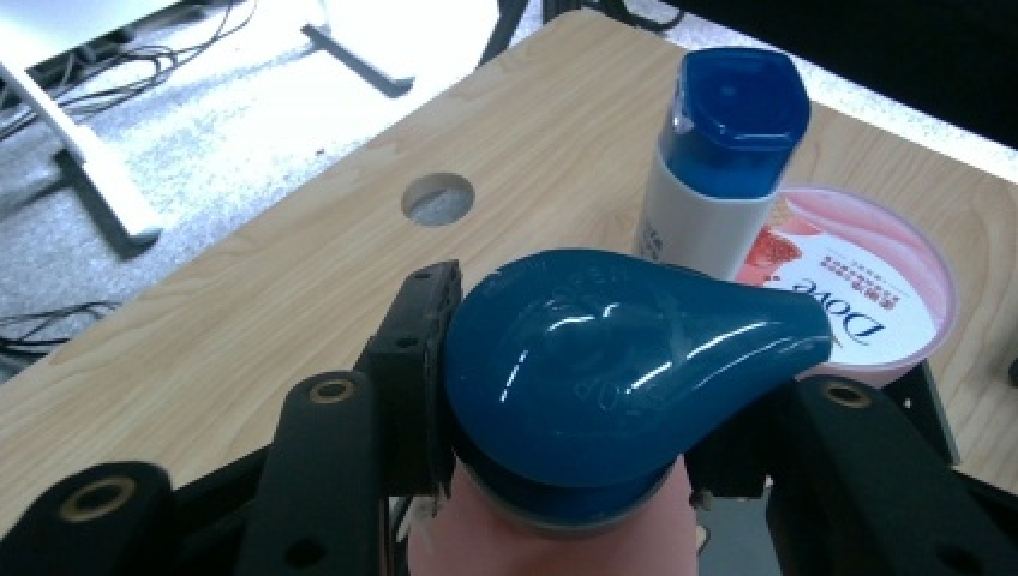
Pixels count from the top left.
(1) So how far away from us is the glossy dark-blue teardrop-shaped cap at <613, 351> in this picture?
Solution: Approximately 7cm.
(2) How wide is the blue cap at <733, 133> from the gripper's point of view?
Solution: Approximately 3cm.
